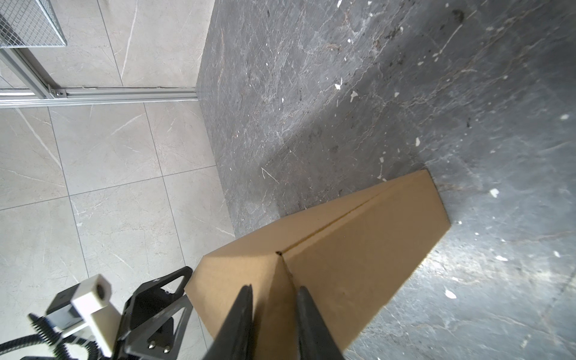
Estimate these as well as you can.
Compare the depth of the spot at [495, 56] and the spot at [80, 346]. Which is farther?

The spot at [80, 346].

Who is nearer to the camera, the spot at [360, 126] or the spot at [90, 249]?

The spot at [360, 126].

i need the depth for the spot at [329, 80]

24.4 cm.

How far away does the spot at [505, 340] sit from the point where this was shot?

15.9 cm.

Can you estimate how far the spot at [181, 335] is from the spot at [90, 249]?

53.9 cm.

what is distance of the spot at [181, 335] to the camera

26.9 cm.

